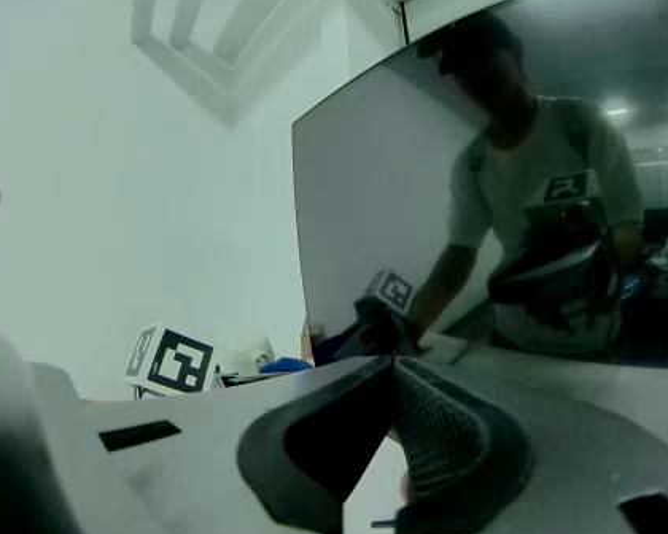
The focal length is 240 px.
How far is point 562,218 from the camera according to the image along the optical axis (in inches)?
3.62

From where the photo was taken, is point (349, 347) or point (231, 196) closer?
point (349, 347)

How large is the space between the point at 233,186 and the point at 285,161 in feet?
1.610

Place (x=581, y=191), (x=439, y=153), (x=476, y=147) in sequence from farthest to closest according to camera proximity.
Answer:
(x=439, y=153)
(x=476, y=147)
(x=581, y=191)

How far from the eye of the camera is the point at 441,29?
0.111m

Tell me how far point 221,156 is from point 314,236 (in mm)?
1025

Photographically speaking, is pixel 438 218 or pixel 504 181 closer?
pixel 504 181

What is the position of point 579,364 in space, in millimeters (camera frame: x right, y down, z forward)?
(141, 65, 93)

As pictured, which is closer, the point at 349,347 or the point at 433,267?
the point at 433,267

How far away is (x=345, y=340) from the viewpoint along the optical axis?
25.8 cm

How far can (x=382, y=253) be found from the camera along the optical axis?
0.194 m

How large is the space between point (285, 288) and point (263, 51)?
922mm

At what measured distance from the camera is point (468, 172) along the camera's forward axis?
0.123 metres

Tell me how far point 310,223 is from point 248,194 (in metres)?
0.809

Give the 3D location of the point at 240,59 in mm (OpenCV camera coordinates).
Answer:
(-499, -952, 912)

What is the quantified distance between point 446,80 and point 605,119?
0.335 ft

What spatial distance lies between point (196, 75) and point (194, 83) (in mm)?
47

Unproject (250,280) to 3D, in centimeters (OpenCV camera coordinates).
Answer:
(-37.2, 6.2, 109.1)

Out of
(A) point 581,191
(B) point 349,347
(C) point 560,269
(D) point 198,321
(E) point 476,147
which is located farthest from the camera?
(D) point 198,321

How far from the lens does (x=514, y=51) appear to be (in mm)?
80

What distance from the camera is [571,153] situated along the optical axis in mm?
73

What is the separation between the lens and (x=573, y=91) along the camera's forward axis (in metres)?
0.063

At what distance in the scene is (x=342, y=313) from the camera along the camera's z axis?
0.255 metres
